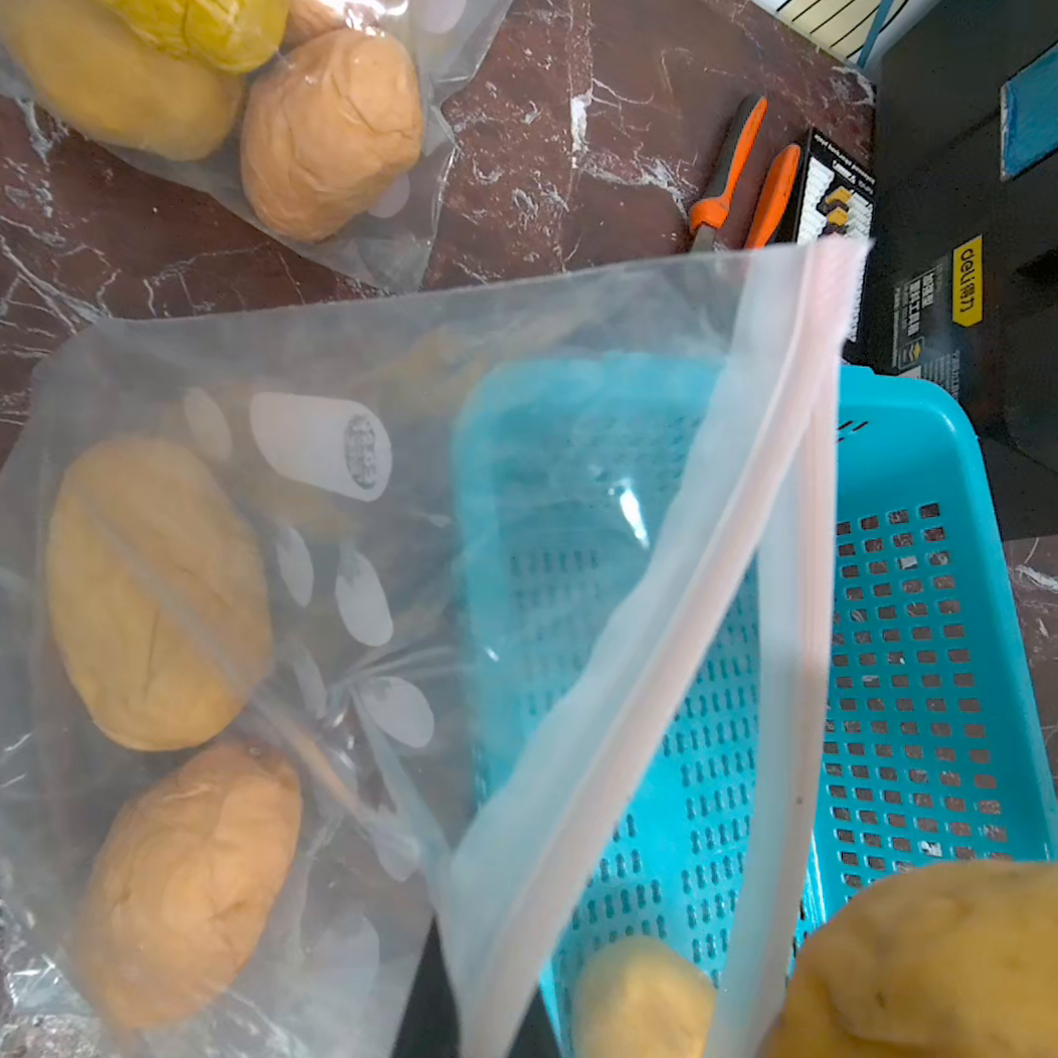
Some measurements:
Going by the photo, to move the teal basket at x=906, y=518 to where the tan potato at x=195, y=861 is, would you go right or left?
Left
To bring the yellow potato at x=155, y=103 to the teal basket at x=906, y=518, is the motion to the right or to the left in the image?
Right
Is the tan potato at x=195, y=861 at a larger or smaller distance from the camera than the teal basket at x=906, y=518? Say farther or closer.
Closer
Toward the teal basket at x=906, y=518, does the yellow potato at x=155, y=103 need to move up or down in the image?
Down
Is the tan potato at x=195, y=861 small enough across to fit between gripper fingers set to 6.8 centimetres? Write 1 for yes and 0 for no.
1
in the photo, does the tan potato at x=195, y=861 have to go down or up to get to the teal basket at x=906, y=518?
Up
